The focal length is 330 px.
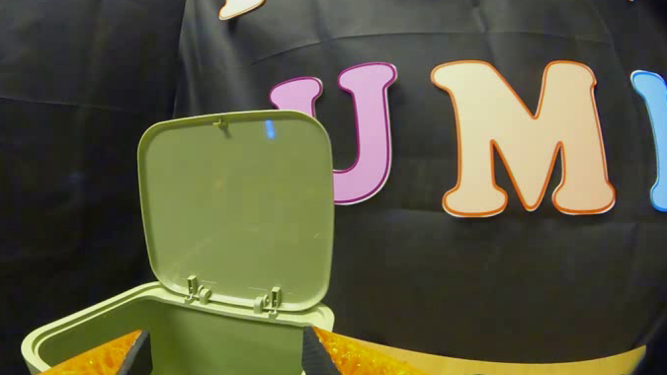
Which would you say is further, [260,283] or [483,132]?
[483,132]

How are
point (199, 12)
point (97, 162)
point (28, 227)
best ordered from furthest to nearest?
point (199, 12) > point (97, 162) > point (28, 227)

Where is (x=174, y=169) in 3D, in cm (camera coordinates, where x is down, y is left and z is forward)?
(-2.0, 14.2, 25.8)

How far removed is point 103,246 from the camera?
618 millimetres

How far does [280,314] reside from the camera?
27.9 cm

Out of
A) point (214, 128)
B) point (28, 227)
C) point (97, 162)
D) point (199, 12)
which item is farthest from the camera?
point (199, 12)

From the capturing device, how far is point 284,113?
251 millimetres

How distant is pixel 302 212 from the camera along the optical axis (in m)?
0.270

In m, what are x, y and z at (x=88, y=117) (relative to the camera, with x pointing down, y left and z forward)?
(-0.198, 0.561, 0.560)

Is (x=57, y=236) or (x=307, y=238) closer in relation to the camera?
(x=307, y=238)

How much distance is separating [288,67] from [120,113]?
0.440 meters

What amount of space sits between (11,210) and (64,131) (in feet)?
0.823

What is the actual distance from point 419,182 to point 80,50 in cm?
82.8

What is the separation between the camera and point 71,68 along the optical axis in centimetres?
49.9

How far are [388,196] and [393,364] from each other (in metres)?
0.472

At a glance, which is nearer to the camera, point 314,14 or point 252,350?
point 252,350

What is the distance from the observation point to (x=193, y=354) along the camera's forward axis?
0.976 feet

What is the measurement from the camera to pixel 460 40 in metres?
0.512

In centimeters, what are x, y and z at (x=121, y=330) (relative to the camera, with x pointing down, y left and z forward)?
(16.6, 19.7, 22.9)

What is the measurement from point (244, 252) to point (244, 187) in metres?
0.070

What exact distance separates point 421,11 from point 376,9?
0.097 metres

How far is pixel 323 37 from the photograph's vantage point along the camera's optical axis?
62.2cm

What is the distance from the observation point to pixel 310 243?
0.274 meters
